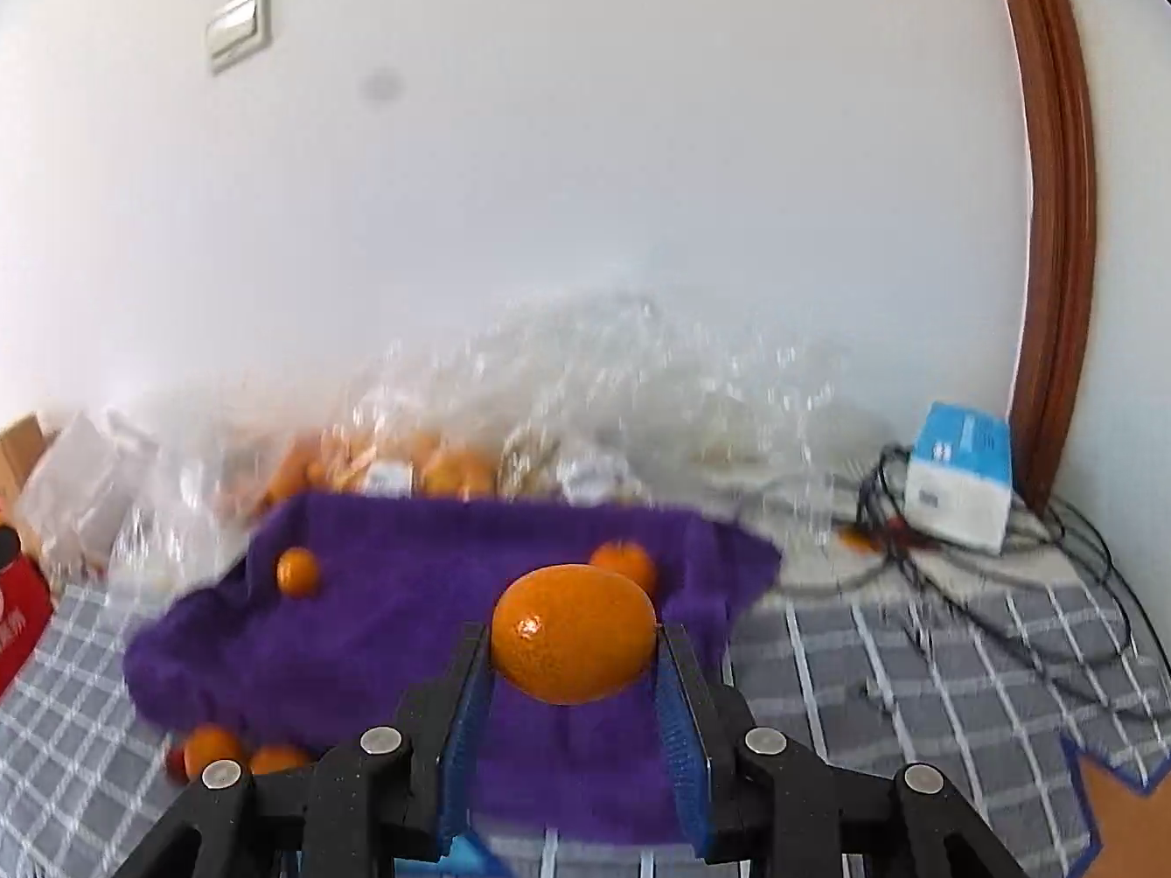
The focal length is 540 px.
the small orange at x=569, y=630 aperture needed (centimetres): 3.4
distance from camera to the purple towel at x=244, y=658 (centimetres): 30.1
